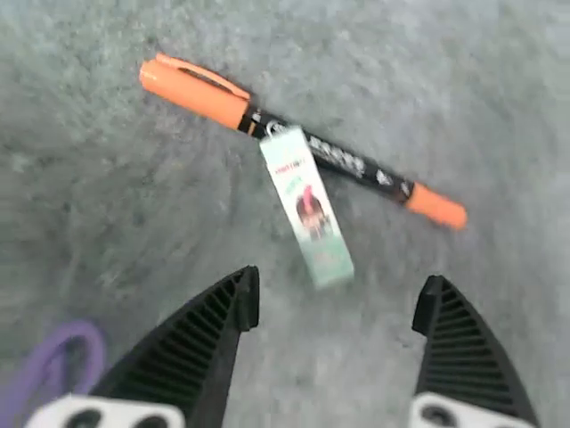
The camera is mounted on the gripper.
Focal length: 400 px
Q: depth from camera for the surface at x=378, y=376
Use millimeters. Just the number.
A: 176
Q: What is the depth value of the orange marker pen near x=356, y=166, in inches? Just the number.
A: 6.2
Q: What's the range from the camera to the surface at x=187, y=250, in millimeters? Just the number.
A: 160
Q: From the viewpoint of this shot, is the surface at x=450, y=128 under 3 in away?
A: no
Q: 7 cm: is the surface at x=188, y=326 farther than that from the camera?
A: yes
